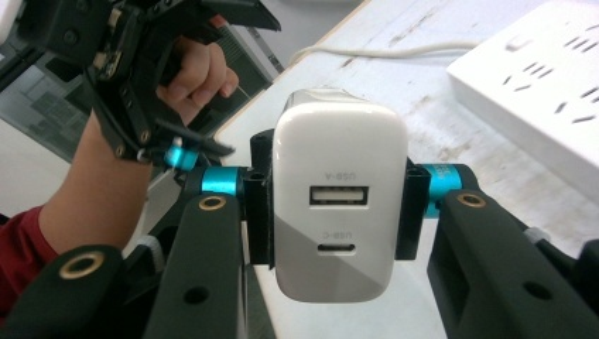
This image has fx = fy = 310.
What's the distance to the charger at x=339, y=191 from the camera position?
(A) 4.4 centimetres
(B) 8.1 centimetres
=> B
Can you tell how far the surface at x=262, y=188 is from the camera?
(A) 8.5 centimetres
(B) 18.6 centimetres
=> A
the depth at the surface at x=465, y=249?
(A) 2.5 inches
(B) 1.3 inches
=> A
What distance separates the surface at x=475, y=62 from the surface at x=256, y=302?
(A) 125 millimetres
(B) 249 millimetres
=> B
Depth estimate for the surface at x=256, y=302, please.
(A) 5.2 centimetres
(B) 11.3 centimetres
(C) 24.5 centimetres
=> C
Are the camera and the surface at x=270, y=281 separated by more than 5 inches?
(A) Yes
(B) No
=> A
